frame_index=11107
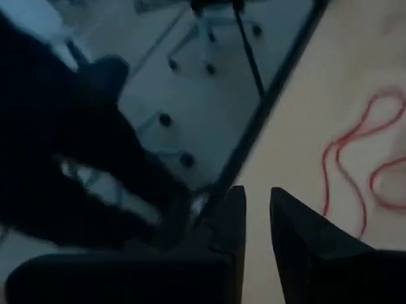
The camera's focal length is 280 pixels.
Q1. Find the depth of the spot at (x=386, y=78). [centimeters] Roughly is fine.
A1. Around 23 centimeters.

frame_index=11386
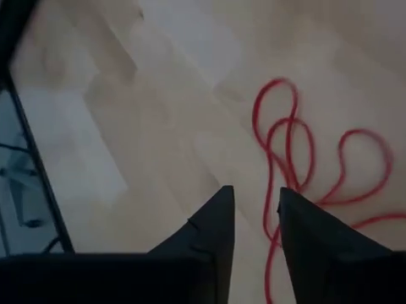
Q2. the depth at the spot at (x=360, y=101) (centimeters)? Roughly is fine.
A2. Around 16 centimeters.

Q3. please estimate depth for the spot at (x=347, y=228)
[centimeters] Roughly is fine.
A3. Around 7 centimeters.

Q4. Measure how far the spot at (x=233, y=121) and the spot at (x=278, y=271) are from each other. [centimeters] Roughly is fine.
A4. Around 11 centimeters.

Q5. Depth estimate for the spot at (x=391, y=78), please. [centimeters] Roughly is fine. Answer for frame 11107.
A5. Around 23 centimeters.

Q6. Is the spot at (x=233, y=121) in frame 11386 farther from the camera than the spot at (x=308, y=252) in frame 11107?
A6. Yes.

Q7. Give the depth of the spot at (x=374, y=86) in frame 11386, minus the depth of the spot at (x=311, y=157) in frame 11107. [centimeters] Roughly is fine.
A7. -8 centimeters.

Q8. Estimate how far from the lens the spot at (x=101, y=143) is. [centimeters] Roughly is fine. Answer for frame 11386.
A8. Around 31 centimeters.

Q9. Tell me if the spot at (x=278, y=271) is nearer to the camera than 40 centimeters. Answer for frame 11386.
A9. Yes.

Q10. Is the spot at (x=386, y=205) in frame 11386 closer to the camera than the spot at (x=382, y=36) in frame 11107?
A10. Yes.

